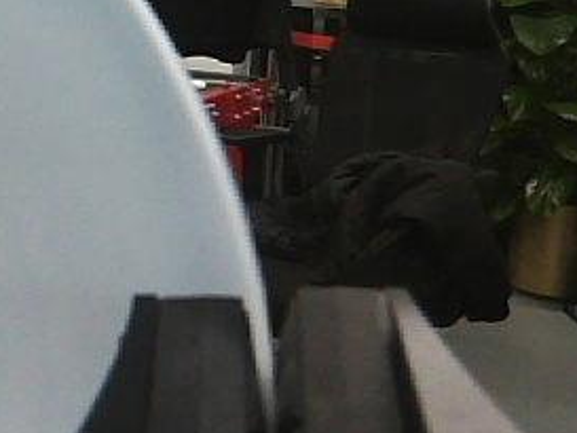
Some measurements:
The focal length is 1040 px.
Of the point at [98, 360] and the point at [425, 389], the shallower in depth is the point at [425, 389].
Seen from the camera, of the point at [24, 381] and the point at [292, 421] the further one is the point at [24, 381].
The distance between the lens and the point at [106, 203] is 13.3 cm.
